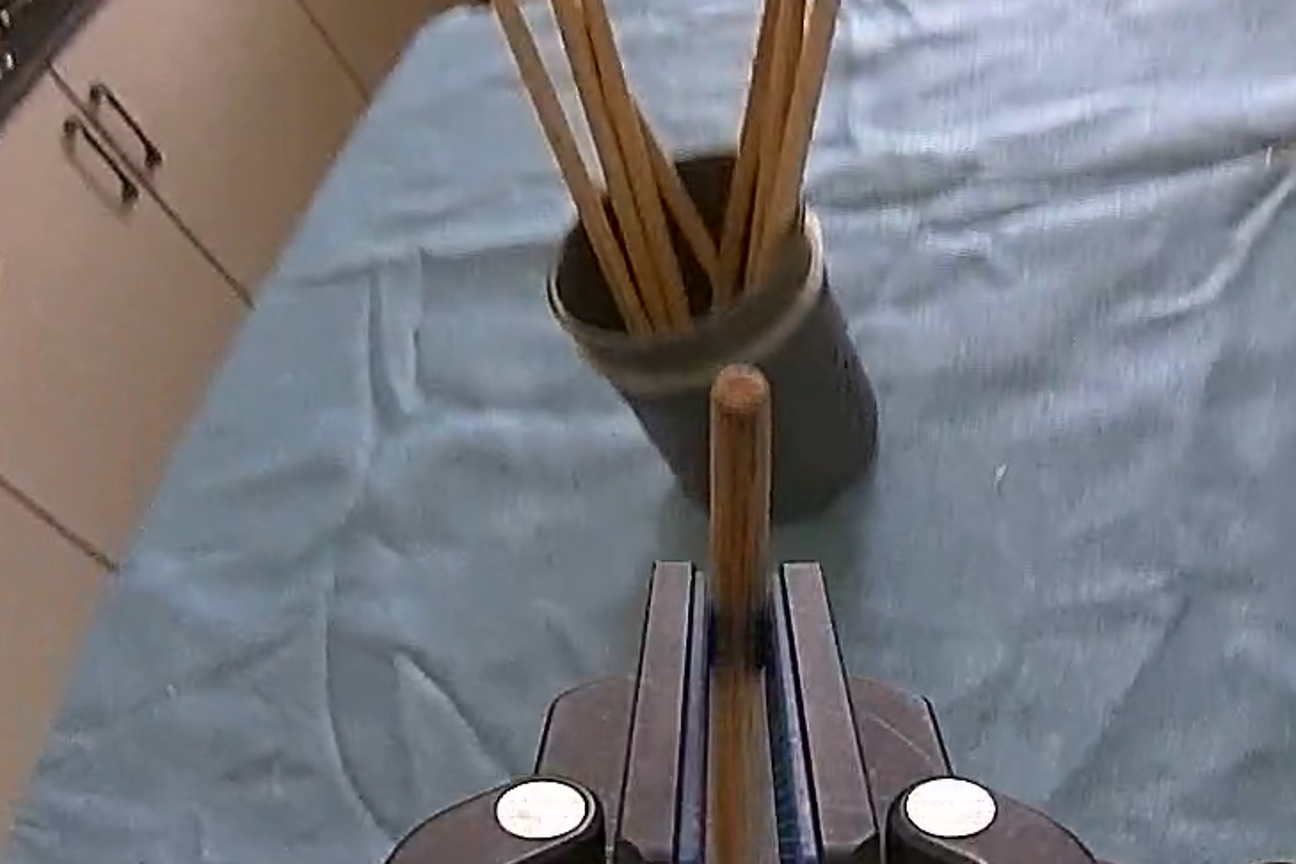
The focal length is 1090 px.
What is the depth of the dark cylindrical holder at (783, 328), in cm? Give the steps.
True size: about 7.0 cm
Edges: (620, 394), (842, 318)
Size in pixels = sqrt((842 - 620)^2 + (394 - 318)^2) = 235 px
Depth = focal length * true size / size in pixels = 1090 * 7.0 / 235 = 32.5 cm
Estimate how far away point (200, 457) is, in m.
0.497
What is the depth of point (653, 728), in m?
0.095
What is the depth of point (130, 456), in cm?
110.3
